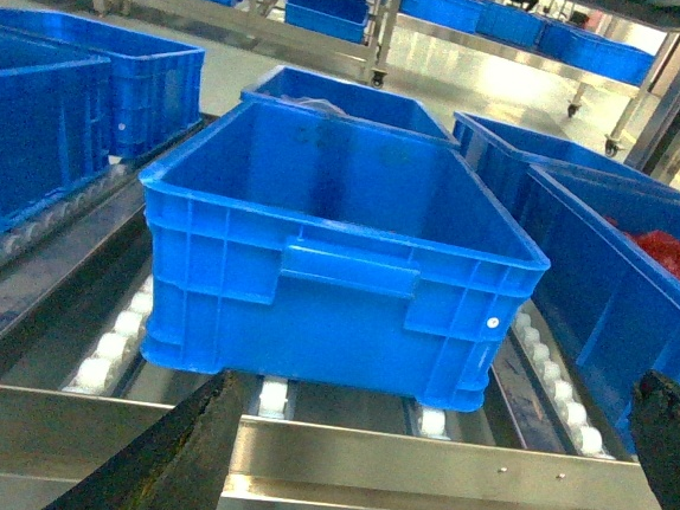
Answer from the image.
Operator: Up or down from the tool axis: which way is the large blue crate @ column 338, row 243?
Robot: down
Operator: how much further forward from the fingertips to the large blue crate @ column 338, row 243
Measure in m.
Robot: 0.239 meters
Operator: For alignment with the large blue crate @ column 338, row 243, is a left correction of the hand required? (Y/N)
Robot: Y
